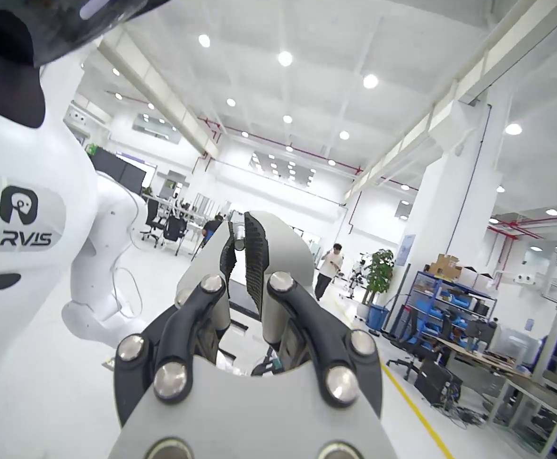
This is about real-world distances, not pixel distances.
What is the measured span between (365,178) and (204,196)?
461.3 cm

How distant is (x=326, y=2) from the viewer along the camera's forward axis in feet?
9.48

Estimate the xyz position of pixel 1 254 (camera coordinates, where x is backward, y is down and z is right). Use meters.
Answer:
(-0.153, 0.021, -0.226)

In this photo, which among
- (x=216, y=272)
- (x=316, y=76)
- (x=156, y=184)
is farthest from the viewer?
(x=156, y=184)

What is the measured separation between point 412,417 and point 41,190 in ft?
11.13

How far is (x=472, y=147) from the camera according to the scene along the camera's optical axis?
153.45 inches

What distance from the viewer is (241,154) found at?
22.247ft

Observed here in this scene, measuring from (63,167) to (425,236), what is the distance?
4534 mm

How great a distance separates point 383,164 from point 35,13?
6232 mm

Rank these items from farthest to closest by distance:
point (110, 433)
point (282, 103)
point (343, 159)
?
point (343, 159), point (282, 103), point (110, 433)

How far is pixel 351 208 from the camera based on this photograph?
674.5 centimetres

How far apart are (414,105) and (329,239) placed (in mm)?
3788

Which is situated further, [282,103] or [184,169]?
[184,169]

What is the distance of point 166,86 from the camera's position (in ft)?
17.09

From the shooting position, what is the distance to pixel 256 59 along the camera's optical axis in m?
4.14

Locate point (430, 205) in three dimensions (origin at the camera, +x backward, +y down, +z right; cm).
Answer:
(-397.5, -40.0, 255.4)

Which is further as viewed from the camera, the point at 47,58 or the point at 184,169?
the point at 184,169

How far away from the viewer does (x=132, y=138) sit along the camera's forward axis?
5912 millimetres

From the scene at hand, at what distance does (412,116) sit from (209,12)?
13.362 ft

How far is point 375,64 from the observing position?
11.898 ft

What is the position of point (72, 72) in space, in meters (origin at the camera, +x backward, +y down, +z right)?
(-3.315, -2.685, -3.497)

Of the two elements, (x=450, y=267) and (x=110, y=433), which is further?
(x=450, y=267)

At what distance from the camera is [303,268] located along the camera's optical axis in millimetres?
98
